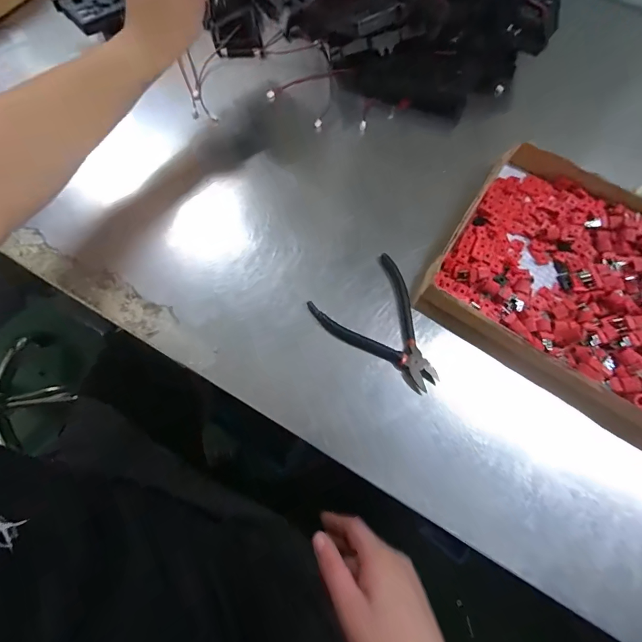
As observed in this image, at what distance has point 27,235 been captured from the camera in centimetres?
43.7

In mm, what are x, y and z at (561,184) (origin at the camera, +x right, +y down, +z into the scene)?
(288, -164, 456)

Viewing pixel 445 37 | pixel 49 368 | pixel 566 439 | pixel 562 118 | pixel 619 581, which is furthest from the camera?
pixel 49 368

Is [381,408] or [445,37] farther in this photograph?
[445,37]

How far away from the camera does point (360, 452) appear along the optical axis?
1.196 ft

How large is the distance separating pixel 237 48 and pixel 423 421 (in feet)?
1.806

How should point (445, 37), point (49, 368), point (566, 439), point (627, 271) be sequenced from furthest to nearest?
1. point (49, 368)
2. point (566, 439)
3. point (445, 37)
4. point (627, 271)

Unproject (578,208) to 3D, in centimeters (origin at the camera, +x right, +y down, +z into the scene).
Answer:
(29.9, -13.0, 44.3)

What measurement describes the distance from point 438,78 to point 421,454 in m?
0.472

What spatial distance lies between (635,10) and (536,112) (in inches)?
6.92

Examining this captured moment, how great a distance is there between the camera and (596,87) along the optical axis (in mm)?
674

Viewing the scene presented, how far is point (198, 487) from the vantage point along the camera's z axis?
53.4cm

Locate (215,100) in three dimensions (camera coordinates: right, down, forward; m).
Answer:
(-0.147, -0.307, 0.531)

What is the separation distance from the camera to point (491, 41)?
0.497 metres

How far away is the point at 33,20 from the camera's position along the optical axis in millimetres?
543

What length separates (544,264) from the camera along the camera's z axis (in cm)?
43.7

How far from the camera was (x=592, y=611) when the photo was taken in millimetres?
330

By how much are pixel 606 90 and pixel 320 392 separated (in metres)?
0.755

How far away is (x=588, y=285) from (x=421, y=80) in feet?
1.096

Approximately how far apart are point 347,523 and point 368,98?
20.62 inches

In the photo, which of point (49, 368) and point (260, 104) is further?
point (49, 368)

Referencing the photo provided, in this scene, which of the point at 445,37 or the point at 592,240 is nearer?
the point at 592,240

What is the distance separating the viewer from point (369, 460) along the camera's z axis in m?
0.362
